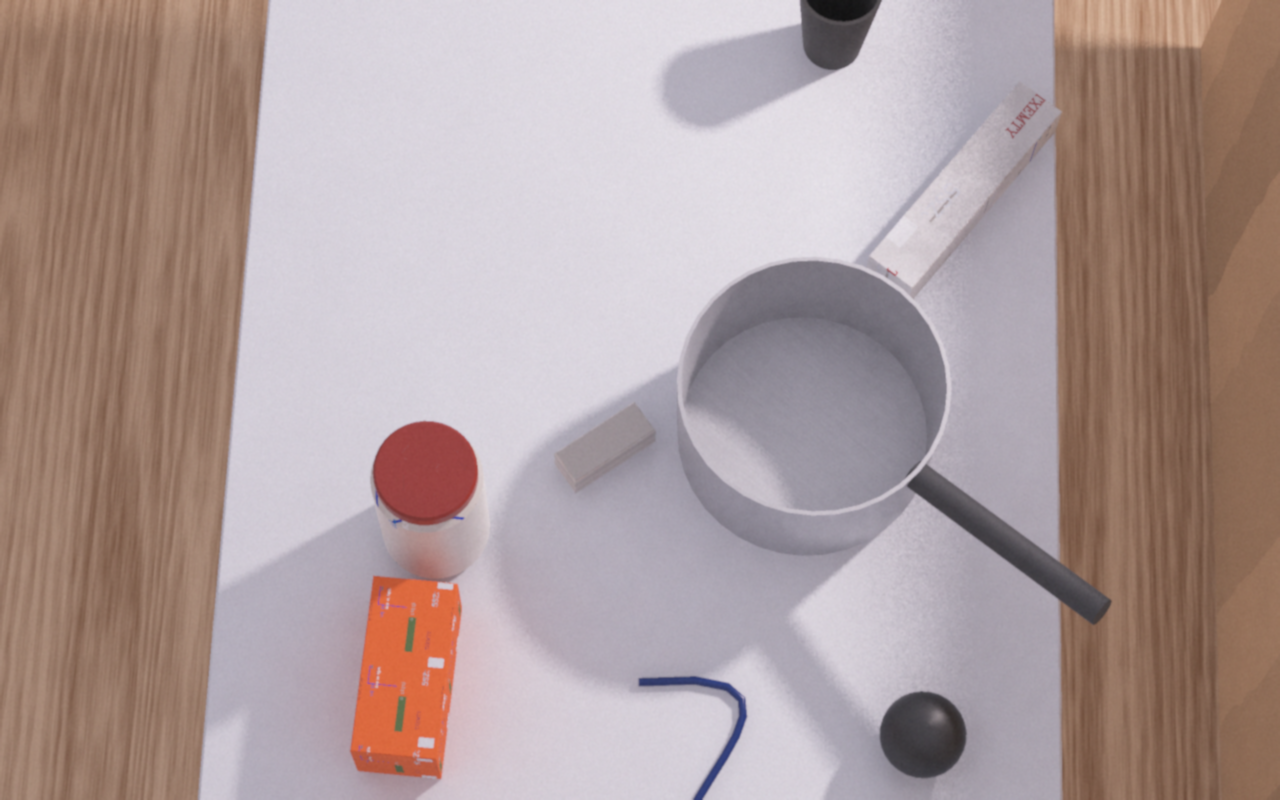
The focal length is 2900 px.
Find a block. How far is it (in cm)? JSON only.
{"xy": [605, 447], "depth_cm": 218.5}
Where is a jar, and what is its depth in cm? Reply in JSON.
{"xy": [430, 499], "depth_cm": 204.6}
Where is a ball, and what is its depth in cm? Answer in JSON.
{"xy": [923, 734], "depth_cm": 208.1}
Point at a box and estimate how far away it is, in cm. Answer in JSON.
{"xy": [406, 677], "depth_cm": 208.4}
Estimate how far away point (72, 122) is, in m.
3.122
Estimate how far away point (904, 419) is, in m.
2.221
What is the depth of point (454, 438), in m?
2.061
